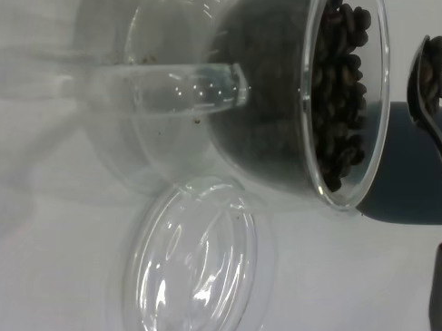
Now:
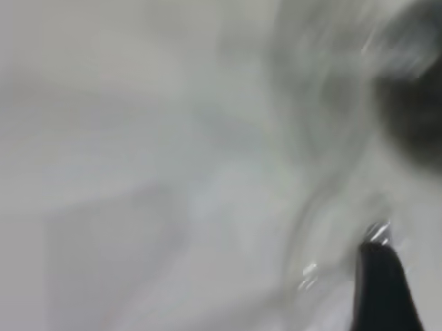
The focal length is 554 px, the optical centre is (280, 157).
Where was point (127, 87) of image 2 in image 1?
out of view
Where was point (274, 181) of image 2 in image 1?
[94, 207]
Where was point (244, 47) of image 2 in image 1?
[35, 68]
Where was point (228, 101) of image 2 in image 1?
[18, 137]
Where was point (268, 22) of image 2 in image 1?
[67, 30]
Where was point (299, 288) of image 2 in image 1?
[136, 305]
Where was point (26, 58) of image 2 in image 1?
out of view
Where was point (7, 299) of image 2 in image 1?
out of view
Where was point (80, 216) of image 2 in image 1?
out of view
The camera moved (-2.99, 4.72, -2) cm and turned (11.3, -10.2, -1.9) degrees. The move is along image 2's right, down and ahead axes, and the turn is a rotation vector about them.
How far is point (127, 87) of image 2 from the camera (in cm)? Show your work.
Same point in image 1: out of view, so can't triangulate
Estimated depth ≈ 16.6 cm
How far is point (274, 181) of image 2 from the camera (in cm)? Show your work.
Same point in image 1: (94, 207)
Lens distortion: small
With the camera's turn undone = (94, 207) rotated by (-11.3, 10.2, 1.9) degrees = (191, 312)
Parallax in y = 312 - 181 = 131 px
Pixels from centre = 312 - 157 = 155 px
Depth = (focal length × move down - pixels from centre × move ahead) / parallax = (554 × 4.72 - 155 × (-2)) / 131 = (2614.88 - (-310)) / 131 = 2924.88 / 131 = 22.3 cm
